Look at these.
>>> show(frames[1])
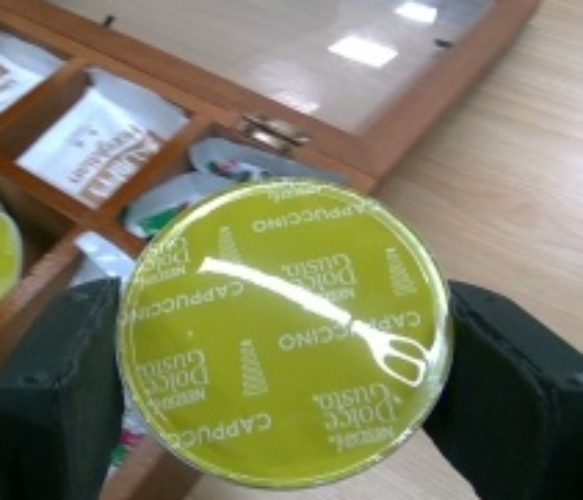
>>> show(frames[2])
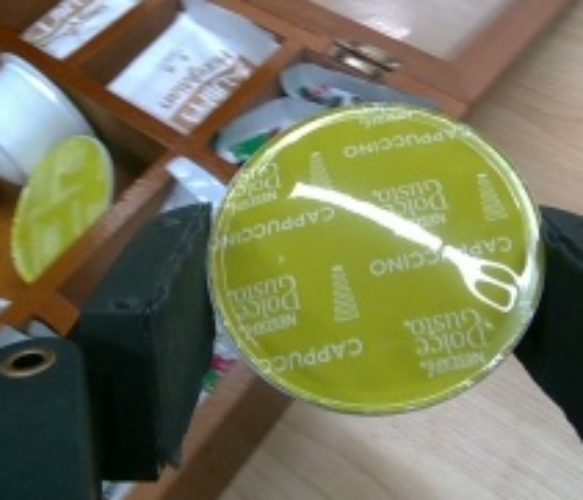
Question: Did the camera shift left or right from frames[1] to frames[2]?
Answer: left

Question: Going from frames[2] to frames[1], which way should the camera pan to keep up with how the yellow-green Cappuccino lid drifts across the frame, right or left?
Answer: left

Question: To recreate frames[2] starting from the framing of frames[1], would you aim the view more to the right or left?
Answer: left

